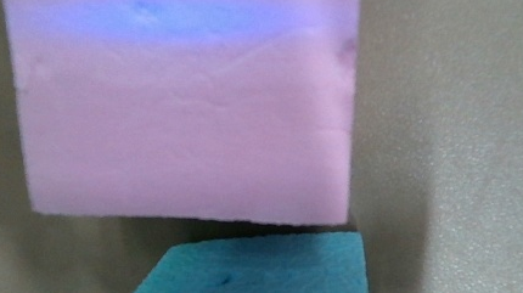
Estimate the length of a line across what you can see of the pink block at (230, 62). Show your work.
Real size ≈ 5.8 cm
Endpoints: (13, 62), (354, 62)
Size in the image = 354 - 13 = 341 px
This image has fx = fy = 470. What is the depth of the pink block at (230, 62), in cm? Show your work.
Depth = focal length × real size / size in the image = 470 × 5.8 / 341 = 8.0 cm
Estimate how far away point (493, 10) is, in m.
0.12
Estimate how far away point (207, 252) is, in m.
0.14
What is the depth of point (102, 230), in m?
0.15
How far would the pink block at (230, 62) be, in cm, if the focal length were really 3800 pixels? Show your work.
Depth = focal length × real size / size in the image = 3800 × 5.8 / 341 = 64.6 cm
